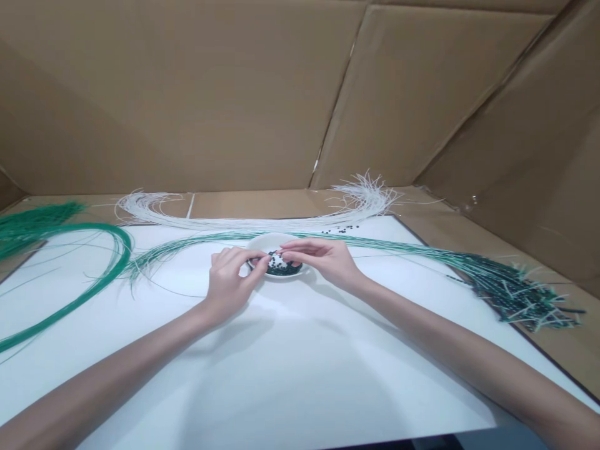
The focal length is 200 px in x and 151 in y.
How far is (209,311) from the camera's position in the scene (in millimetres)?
211

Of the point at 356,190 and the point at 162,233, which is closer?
the point at 162,233

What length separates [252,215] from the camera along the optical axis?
1.204 meters

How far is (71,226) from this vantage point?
330 millimetres

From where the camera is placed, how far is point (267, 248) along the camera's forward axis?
33.6 cm

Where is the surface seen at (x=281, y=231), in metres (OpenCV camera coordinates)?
(-0.042, 0.018, 0.440)

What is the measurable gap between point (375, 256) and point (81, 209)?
67.3 cm

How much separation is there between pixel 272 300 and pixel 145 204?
0.422 metres

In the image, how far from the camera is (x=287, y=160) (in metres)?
1.149

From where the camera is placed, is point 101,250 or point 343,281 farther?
point 101,250

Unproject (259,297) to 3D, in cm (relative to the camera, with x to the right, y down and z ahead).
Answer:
(-6.4, 15.1, 30.3)

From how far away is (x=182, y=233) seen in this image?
37.7 centimetres

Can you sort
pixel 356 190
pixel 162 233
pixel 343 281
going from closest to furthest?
pixel 343 281, pixel 162 233, pixel 356 190

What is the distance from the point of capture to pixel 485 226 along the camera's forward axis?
22.46 inches

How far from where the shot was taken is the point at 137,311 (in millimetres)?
245

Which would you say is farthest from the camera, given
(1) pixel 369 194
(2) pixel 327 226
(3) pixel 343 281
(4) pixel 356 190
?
(4) pixel 356 190

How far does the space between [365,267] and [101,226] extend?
550 mm

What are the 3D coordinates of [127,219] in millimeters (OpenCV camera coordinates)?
(-394, -18, 379)

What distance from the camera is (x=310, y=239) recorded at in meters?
0.270

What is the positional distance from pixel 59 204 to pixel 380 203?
32.17 inches

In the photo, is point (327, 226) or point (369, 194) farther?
point (369, 194)

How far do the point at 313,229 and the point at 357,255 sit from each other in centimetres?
11.3

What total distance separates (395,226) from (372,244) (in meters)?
0.111
